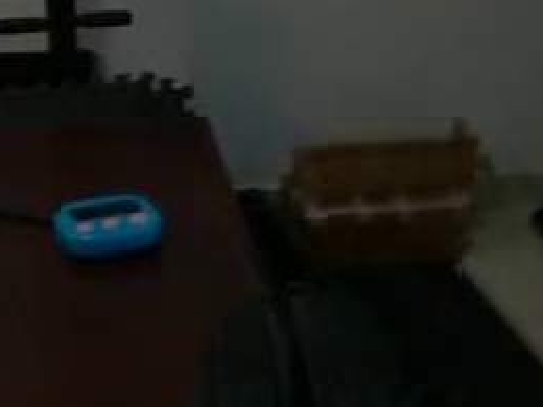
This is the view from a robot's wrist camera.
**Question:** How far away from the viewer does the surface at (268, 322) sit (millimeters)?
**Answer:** I'd say 90 mm.

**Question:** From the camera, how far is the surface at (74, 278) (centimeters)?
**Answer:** Estimated at 50.8 cm.

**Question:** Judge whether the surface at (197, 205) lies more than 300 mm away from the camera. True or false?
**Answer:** True

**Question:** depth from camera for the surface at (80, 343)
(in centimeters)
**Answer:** About 44.6 cm.

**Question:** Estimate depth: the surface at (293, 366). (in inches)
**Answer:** I'd estimate 3.4 in.

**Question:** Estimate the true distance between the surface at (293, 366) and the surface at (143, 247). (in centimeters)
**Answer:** That's roughly 45.5 cm.

